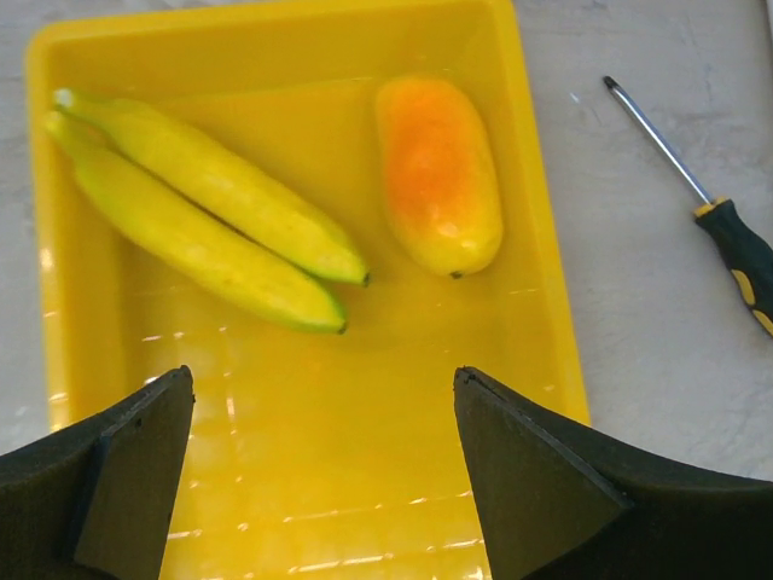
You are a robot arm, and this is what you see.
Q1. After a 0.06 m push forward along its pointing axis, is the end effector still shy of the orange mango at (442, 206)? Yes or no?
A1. Yes

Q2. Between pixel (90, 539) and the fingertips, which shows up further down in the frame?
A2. In the frame, pixel (90, 539) appears further down.

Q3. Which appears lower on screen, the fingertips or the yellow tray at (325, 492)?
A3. In the picture, the yellow tray at (325, 492) appears lower than the fingertips.

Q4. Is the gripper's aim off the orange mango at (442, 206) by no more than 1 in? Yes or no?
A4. No

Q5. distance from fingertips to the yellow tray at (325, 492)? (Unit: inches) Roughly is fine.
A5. I'd put it at 7 in.

